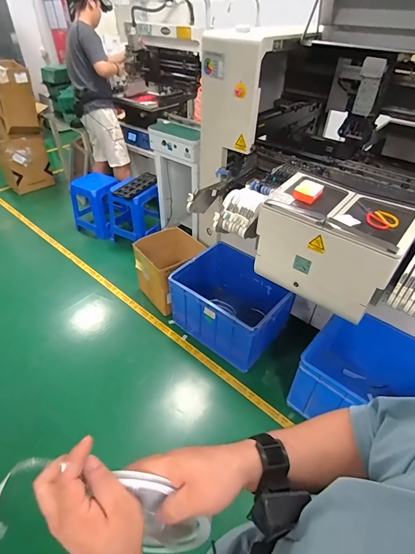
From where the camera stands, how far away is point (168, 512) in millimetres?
327

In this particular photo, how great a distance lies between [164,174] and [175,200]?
9.61 inches

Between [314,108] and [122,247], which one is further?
[122,247]

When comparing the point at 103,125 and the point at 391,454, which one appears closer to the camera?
the point at 391,454

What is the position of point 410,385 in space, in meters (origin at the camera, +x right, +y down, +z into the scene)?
(1.048, 0.561, 1.629)

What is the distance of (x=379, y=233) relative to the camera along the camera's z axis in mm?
1121

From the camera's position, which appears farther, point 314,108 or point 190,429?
point 314,108

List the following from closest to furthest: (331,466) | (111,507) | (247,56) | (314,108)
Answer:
(111,507) < (331,466) < (247,56) < (314,108)

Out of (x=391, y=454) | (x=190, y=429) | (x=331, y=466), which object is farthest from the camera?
(x=190, y=429)

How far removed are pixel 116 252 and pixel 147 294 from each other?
656mm

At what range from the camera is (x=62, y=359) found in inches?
72.34

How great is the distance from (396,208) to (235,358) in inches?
43.48

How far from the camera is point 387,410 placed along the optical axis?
39.5 centimetres

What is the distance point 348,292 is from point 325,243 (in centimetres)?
21.9

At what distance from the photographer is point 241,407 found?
5.551 ft

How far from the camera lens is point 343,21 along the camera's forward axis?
149.6 cm

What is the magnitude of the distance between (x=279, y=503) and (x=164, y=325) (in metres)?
1.755

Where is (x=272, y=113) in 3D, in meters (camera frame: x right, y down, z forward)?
(0.429, -1.074, 2.082)

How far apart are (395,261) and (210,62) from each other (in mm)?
1230

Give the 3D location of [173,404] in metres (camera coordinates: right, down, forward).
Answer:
(-0.180, 0.682, 1.659)

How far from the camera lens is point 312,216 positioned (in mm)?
1188

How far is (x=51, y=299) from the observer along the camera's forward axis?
7.056 ft

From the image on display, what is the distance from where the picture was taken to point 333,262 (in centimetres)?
120.7
